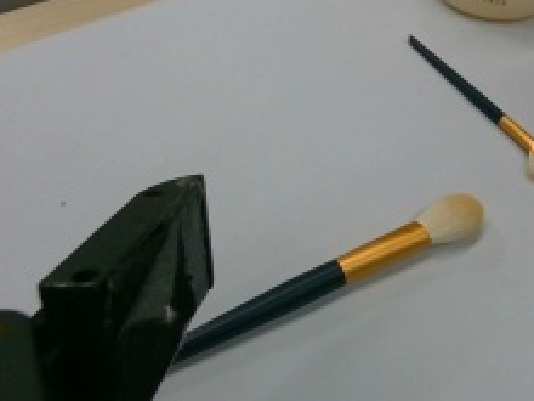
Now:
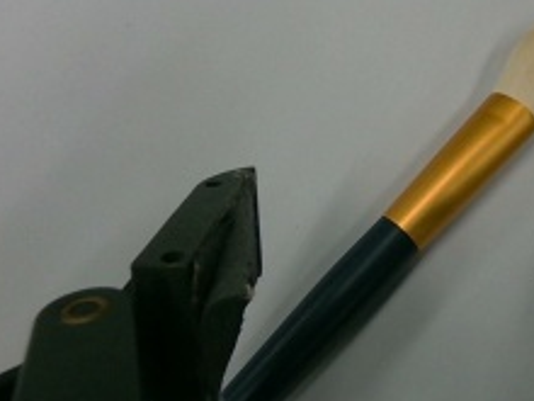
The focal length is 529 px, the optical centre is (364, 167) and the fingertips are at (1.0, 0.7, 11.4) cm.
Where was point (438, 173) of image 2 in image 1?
[369, 246]
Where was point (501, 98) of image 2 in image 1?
[415, 223]
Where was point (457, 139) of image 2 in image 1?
[385, 236]
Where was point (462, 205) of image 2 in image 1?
[379, 268]
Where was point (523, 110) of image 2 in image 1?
[424, 231]
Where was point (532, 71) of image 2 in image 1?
[432, 212]
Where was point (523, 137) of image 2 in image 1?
[421, 244]
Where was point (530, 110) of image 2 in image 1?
[428, 231]
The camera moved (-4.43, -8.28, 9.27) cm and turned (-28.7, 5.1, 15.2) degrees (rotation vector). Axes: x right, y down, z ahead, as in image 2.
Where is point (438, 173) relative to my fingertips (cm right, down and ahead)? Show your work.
Match in image 1: (369, 246)
Lens distortion: small
With the camera's turn undone = (369, 246) rotated by (28.7, -5.1, -15.2) degrees = (305, -22)
Disparity in y = -22 - 173 = -195 px
Pixels from centre = -22 - 167 = -189 px
Depth = (focal length · move down - pixels from centre · move ahead) / disparity = (529 · (-8.28) - (-189) · 9.27) / (-195) = (-4380.12 - (-1752.03)) / (-195) = -2628.09 / (-195) = 13.5 cm
Right of the camera = (x - centre x) · depth / focal length = (438 - 364) · 13.5 / 529 = 1.9 cm
Down from the camera = (y - centre y) · depth / focal length = (173 - 167) · 13.5 / 529 = 0.2 cm
From the fingertips = (right, down, depth) - fingertips = (1.9, 0.2, 13.5) - (1.0, 0.7, 11.4) = (0.9, -0.5, 2.1) cm
Between the fingers? no
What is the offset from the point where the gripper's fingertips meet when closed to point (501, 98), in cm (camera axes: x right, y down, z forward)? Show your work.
Match in image 1: (415, 223)
Lens distortion: small
With the camera's turn undone = (415, 223) rotated by (28.7, -5.1, -15.2) degrees = (346, -61)
Disparity in y = -61 - 98 = -159 px
Pixels from centre = -61 - 167 = -228 px
Depth = (focal length · move down - pixels from centre · move ahead) / disparity = (529 · (-8.28) - (-228) · 9.27) / (-159) = (-4380.12 - (-2113.56)) / (-159) = -2266.56 / (-159) = 14.3 cm
Right of the camera = (x - centre x) · depth / focal length = (501 - 364) · 14.3 / 529 = 3.7 cm
Down from the camera = (y - centre y) · depth / focal length = (98 - 167) · 14.3 / 529 = -1.9 cm
From the fingertips = (right, down, depth) - fingertips = (3.7, -1.9, 14.3) - (1.0, 0.7, 11.4) = (2.7, -2.6, 2.9) cm
Between the fingers? no
